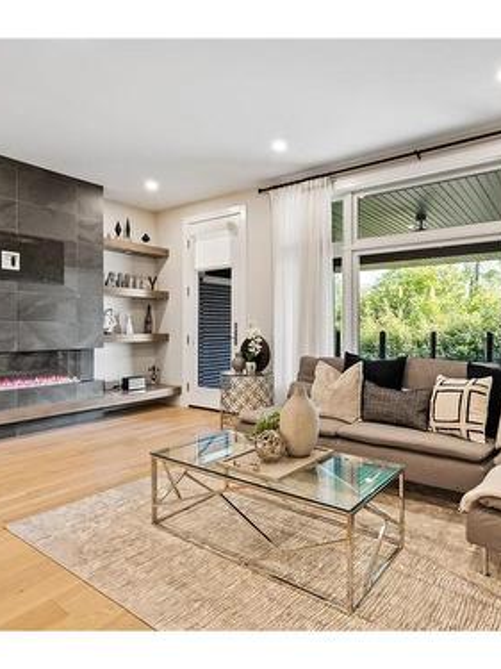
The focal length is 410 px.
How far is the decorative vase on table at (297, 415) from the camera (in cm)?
214.3
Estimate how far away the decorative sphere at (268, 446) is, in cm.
208.6
